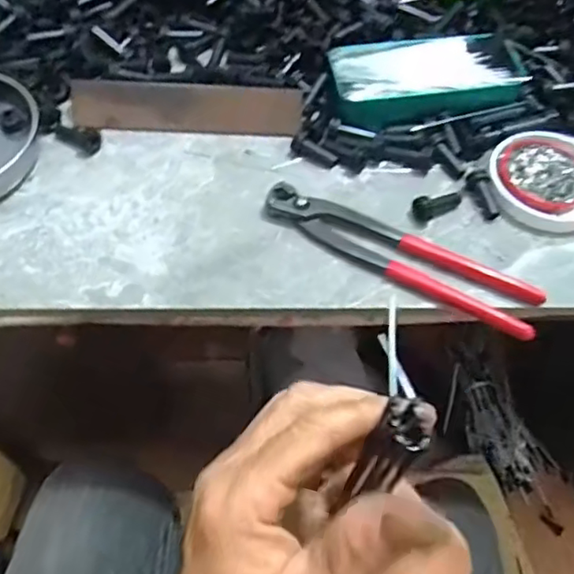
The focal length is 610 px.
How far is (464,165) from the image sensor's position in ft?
1.530

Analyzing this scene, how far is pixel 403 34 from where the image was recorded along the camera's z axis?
0.515m

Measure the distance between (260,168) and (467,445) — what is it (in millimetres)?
849

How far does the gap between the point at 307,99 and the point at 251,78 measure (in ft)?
0.182

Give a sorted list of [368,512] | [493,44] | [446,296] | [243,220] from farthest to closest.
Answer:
[493,44]
[243,220]
[446,296]
[368,512]

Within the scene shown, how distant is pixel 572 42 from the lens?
53.0cm

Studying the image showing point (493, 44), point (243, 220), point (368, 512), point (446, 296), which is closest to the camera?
point (368, 512)

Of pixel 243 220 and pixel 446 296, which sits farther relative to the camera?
pixel 243 220

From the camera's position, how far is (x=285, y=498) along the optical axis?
20.4 cm

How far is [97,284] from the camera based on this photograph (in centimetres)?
40.5

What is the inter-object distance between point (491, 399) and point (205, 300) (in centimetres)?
87.9

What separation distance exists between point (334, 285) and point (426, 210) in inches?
3.56

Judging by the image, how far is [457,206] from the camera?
1.490 ft

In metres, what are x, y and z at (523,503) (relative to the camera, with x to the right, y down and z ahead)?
(0.419, 0.384, 1.074)

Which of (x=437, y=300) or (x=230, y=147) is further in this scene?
(x=230, y=147)

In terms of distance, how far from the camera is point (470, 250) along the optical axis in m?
0.431

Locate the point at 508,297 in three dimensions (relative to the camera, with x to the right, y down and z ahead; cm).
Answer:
(15.0, 0.7, 40.9)

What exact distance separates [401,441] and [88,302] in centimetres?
27.2

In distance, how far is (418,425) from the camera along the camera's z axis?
0.625 feet

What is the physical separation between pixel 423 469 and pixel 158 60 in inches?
31.63

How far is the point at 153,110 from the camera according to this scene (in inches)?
19.00

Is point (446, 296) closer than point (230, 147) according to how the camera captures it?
Yes

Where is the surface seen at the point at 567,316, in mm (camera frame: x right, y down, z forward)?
(195, 21, 420)
